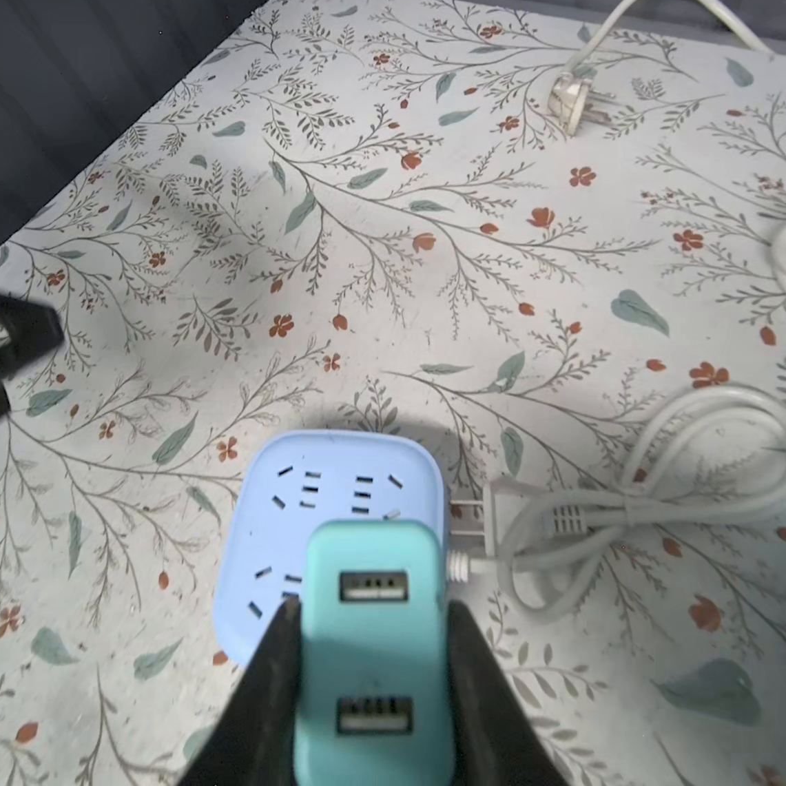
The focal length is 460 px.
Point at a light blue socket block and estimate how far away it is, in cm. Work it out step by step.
Position in the image: (375, 646)
Endpoints: (302, 654), (446, 654)
Apparent size = 446 - 302 = 144 px
True size ≈ 2.4 cm
Distance from the camera = focal length × true size / apparent size = 460 × 2.4 / 144 = 7.7 cm
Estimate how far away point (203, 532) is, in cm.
24.8
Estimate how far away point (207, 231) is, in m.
0.354
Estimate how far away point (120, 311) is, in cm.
33.6
